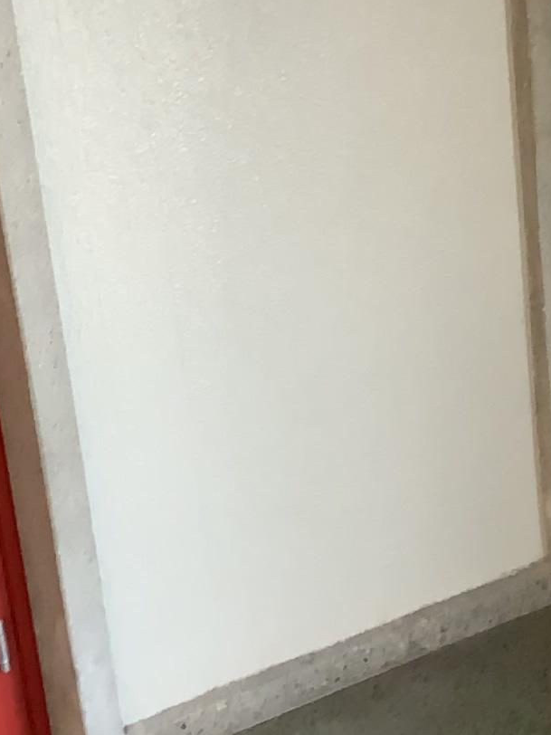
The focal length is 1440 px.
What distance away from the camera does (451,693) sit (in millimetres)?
2548

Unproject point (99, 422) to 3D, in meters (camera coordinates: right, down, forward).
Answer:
(-0.27, 0.08, 2.24)

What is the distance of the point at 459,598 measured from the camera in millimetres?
2712

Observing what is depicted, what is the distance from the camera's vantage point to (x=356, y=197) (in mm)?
2342

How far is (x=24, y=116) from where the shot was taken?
2006 millimetres

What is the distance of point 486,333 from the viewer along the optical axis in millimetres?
2557

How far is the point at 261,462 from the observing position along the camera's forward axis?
242cm

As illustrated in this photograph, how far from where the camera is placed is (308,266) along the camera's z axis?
2.34m

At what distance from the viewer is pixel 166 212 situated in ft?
7.15

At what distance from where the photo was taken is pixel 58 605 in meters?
2.32
